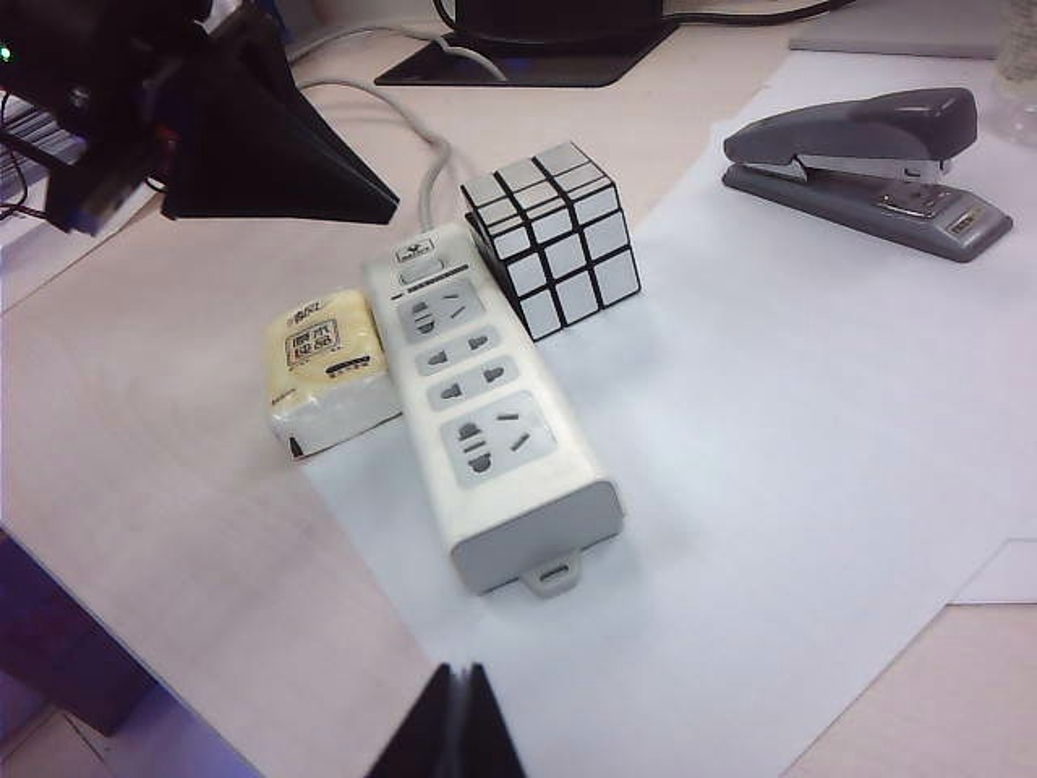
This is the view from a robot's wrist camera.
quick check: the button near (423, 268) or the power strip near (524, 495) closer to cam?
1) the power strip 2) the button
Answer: 1
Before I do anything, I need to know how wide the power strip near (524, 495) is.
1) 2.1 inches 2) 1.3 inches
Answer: 1
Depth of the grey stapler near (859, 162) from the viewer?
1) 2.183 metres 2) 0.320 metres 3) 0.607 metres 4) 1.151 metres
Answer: 2
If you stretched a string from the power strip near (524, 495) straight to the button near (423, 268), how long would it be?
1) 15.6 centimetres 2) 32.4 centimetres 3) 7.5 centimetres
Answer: 1
